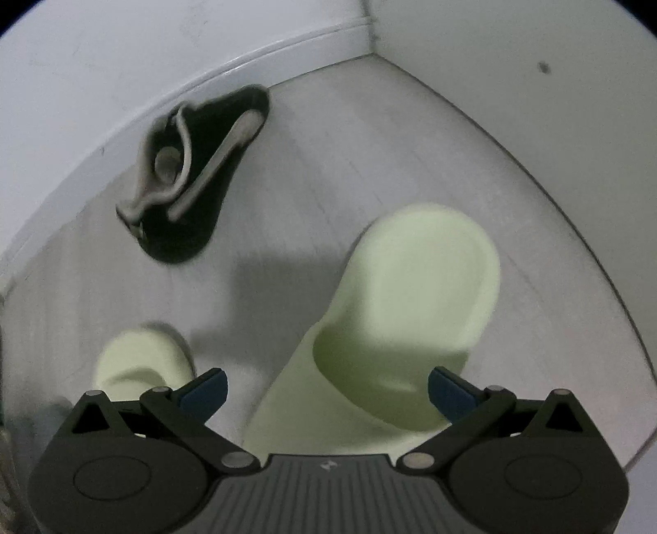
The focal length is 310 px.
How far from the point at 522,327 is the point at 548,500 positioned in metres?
0.187

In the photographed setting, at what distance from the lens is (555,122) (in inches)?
6.66

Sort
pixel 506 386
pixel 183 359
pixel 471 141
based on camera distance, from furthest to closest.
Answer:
pixel 471 141 → pixel 183 359 → pixel 506 386

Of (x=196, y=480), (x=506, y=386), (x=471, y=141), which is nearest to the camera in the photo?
(x=196, y=480)

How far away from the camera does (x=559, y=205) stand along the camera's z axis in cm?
21.6

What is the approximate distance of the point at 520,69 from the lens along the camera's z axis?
0.168 m

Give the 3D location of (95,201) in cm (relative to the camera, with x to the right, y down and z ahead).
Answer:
(-35.8, -13.8, 34.3)

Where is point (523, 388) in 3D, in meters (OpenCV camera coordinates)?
(0.132, 0.067, 0.177)

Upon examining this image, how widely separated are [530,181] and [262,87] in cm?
35.3

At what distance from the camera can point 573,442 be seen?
4.9 cm

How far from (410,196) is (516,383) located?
173 mm

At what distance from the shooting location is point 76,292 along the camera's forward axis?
283mm

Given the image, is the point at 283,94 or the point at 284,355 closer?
the point at 284,355

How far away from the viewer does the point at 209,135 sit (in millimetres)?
223

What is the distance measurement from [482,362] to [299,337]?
131 millimetres

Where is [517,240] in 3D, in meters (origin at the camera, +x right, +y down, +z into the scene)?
(0.153, -0.044, 0.220)

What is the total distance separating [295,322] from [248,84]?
13.03 inches

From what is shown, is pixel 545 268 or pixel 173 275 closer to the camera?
pixel 545 268

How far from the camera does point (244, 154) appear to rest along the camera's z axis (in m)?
0.309

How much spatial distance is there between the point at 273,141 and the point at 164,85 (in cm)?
18.0

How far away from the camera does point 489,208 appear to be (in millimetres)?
236

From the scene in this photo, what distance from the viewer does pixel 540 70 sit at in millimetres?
149

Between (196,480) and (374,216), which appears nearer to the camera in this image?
(196,480)
